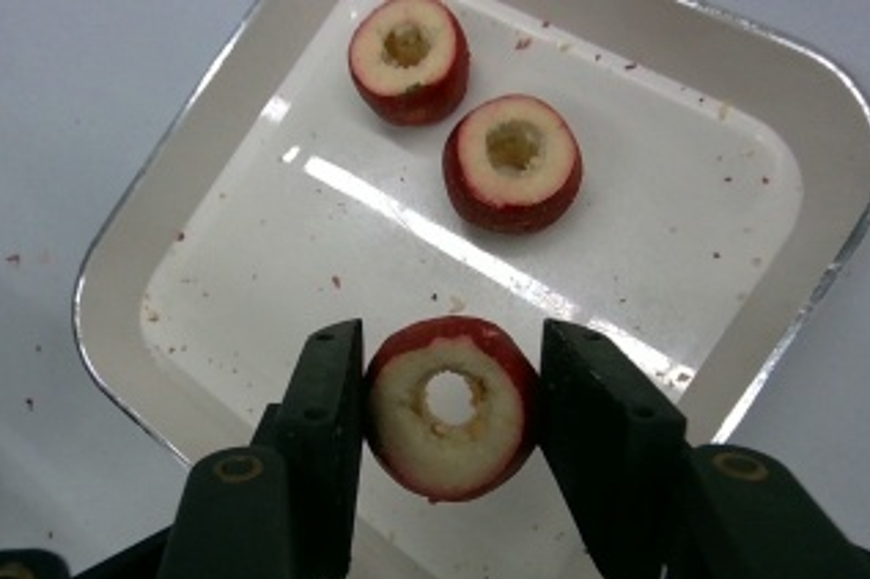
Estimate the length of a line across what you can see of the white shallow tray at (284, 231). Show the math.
Real size ≈ 17.4 cm
Edges: (102, 230), (860, 230)
Size in the image = 860 − 102 = 758 px
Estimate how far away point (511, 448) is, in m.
0.080
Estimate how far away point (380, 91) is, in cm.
14.2
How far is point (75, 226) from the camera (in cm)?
18.5
